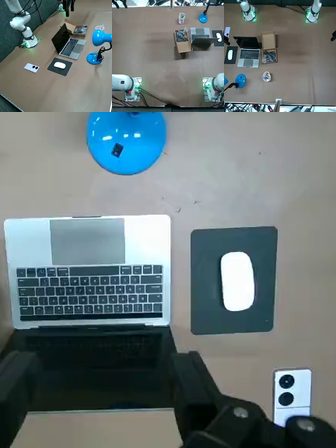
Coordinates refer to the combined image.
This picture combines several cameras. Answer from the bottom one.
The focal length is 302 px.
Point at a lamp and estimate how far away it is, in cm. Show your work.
Location: (126, 129)
Opposite edges: (86, 139), (162, 113)
Apparent size = sqrt((162 - 86)**2 + (139 - 113)**2) = 80 px
Actual size ~ 13.8 cm
Depth = focal length * actual size / apparent size = 302 * 13.8 / 80 = 52.1 cm
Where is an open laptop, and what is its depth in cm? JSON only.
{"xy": [88, 277], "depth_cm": 56.8}
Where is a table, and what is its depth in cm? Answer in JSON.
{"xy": [316, 153], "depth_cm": 53.4}
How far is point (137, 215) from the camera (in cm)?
55.3
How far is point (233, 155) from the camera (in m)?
0.535
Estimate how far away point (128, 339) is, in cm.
54.8
